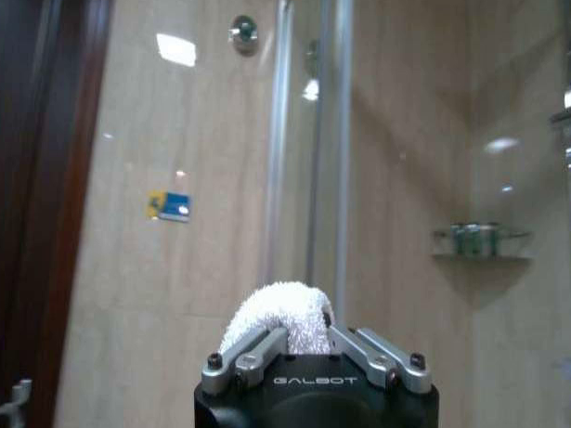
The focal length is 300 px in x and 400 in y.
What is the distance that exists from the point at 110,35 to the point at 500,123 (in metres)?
1.425

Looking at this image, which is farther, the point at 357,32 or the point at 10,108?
the point at 357,32

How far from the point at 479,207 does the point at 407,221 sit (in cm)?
31.6

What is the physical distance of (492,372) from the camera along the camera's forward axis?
1.036 meters

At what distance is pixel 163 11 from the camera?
3.270 feet

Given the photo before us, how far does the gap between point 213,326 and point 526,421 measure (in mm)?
1010

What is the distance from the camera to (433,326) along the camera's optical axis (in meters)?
1.145

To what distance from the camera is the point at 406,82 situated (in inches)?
49.87

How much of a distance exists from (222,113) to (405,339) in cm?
89.8

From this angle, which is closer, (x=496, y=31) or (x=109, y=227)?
(x=109, y=227)

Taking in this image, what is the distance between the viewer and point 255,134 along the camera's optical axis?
41.06 inches

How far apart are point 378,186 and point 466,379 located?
2.126 ft

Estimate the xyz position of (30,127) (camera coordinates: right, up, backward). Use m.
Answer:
(-0.799, 0.202, -0.945)

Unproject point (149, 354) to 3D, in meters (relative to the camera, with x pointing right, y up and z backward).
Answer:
(-0.396, -0.307, -0.871)

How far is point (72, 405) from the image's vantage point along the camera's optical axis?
80.7 cm

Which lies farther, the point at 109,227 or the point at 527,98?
the point at 527,98

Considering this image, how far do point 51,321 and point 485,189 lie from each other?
5.002 ft

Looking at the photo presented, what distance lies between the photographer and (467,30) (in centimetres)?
137.2

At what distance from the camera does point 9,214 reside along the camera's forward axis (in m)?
0.908

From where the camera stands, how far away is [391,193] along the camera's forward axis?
1185 millimetres

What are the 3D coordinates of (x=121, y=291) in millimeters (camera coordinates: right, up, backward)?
(-480, -169, -875)
